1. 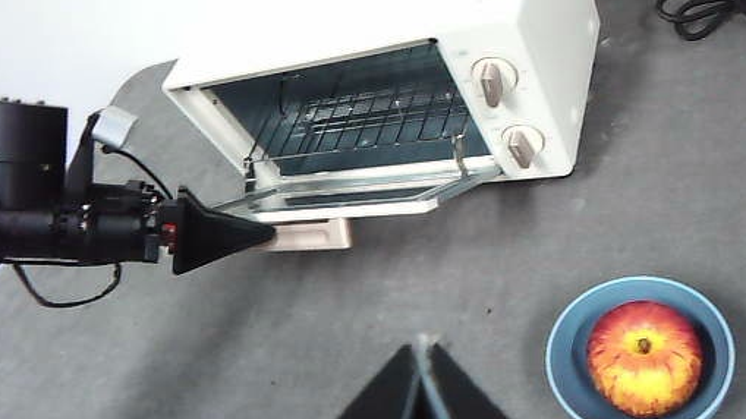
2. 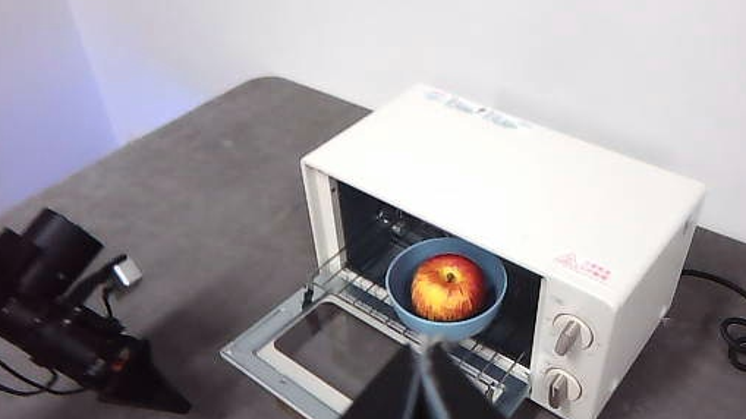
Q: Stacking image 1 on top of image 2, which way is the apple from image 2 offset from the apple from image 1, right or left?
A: left
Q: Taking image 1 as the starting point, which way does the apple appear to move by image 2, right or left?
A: left
